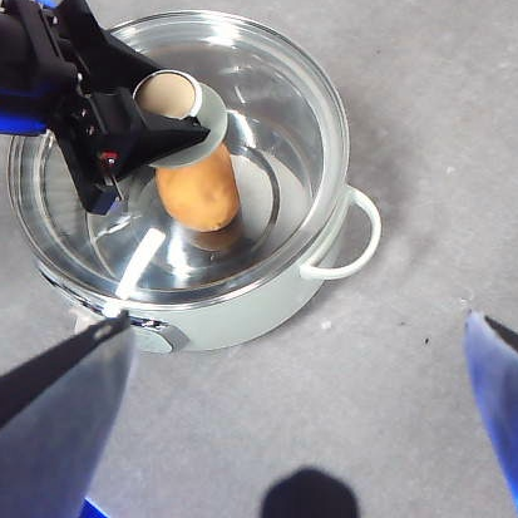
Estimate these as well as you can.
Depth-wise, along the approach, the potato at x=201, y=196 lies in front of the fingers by 0.288 meters.
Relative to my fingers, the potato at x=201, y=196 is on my left.
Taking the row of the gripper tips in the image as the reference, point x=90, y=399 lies below it.
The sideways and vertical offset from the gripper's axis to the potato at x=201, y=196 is 0.075 meters left and 0.068 meters down.
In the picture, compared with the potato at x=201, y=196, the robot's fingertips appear lower.
